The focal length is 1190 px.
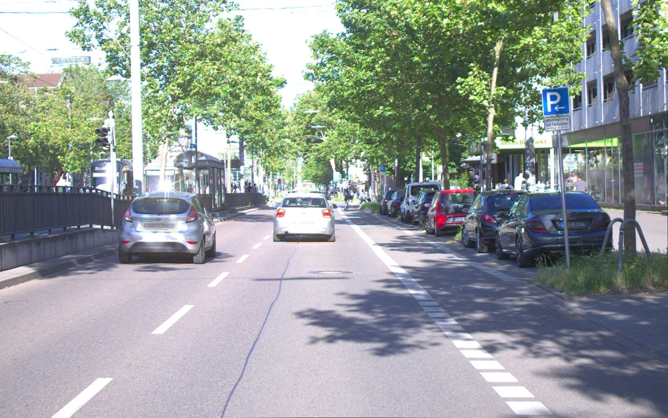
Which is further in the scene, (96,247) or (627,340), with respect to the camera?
(96,247)

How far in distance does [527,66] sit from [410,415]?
107 ft

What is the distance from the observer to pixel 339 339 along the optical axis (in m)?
12.0

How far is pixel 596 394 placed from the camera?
891 centimetres

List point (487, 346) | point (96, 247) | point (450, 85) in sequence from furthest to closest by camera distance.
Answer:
point (450, 85) → point (96, 247) → point (487, 346)

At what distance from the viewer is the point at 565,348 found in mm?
11425

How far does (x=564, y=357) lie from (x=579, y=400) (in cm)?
226

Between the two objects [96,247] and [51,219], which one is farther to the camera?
[96,247]

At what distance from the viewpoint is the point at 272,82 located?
46661mm

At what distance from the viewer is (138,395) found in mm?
8460

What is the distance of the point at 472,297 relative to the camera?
1672 centimetres

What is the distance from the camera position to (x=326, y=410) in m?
8.00

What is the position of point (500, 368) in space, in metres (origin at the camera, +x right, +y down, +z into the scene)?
(1.43, 1.38, 10.12)

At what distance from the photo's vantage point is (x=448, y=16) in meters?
31.3

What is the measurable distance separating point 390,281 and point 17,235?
6.71m

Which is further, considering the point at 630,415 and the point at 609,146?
the point at 609,146

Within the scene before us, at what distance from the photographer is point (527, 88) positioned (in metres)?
38.5

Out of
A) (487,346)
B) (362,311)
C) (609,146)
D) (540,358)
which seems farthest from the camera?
(609,146)

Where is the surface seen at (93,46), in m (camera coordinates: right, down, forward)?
(-9.19, -6.06, 45.97)

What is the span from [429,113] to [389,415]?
38911 millimetres

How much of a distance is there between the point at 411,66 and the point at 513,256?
16.0 meters

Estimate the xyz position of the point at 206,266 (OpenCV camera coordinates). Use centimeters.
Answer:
(-235, 115, 2226)

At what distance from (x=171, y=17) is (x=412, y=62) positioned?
966 centimetres
